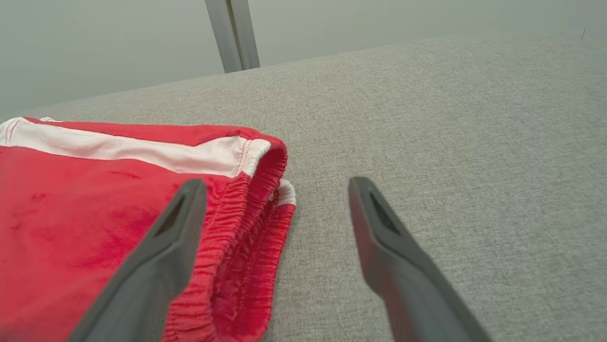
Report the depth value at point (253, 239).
About 0.19 m
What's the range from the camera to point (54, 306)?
About 0.14 m
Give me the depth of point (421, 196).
About 0.22 m
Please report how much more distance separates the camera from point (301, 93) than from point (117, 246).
About 0.17 m
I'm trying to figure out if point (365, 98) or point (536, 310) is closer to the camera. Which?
Point (536, 310)
